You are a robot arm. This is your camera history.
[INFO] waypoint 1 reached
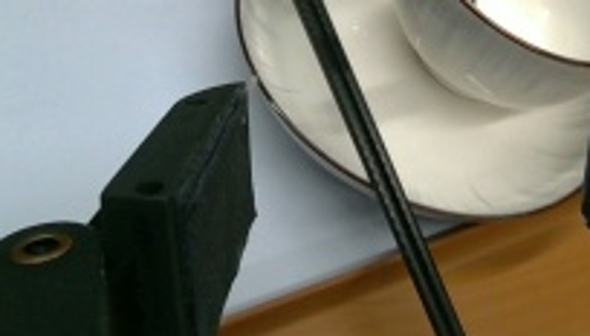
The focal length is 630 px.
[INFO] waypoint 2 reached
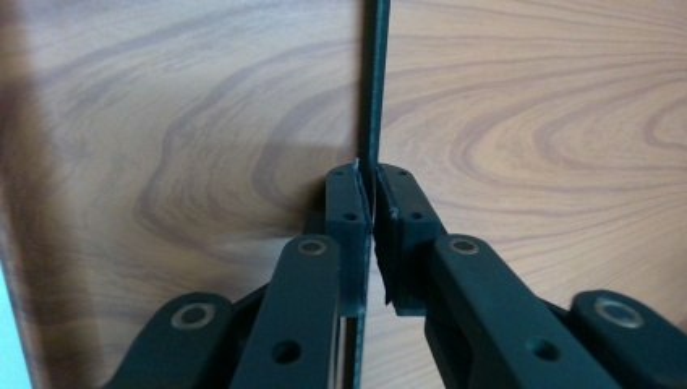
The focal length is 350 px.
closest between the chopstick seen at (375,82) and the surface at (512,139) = the chopstick seen at (375,82)
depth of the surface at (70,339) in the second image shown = 8 centimeters
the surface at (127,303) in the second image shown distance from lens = 9 centimeters
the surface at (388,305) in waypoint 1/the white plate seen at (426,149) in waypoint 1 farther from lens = the white plate seen at (426,149) in waypoint 1
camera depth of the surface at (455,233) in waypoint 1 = 24 centimeters
